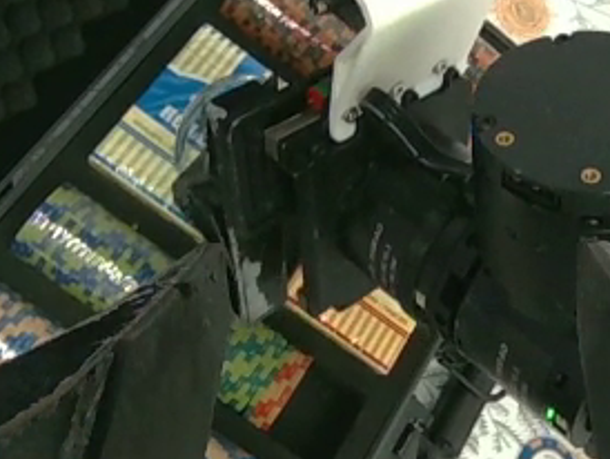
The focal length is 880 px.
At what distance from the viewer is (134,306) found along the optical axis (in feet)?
0.391

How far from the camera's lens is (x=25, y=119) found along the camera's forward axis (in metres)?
0.398

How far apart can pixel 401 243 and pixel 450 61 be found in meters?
0.062

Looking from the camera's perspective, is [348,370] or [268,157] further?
[348,370]

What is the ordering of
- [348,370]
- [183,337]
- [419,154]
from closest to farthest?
[183,337], [419,154], [348,370]

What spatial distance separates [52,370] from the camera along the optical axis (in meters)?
0.097

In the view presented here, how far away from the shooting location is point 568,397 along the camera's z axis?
0.237 meters

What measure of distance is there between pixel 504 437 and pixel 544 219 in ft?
1.106

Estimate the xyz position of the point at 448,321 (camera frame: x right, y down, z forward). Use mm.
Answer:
(44, 28, 268)

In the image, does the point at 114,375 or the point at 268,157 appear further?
the point at 268,157

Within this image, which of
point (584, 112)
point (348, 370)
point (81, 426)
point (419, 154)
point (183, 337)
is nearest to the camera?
point (81, 426)

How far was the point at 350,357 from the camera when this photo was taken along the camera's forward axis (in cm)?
42.6

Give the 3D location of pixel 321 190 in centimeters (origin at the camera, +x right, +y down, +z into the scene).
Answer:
(0.6, -1.3, 28.3)

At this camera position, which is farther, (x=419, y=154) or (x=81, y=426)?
(x=419, y=154)

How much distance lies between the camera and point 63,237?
15.23 inches

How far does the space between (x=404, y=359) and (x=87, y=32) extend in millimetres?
217

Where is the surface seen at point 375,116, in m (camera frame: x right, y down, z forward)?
(0.022, -0.035, 0.272)

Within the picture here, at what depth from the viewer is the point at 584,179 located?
0.186 m

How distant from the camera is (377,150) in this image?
283 millimetres

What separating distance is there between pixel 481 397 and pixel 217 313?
360mm

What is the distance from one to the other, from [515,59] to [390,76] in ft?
0.210

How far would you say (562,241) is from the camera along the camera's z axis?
19.8cm

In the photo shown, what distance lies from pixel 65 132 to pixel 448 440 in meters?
0.249
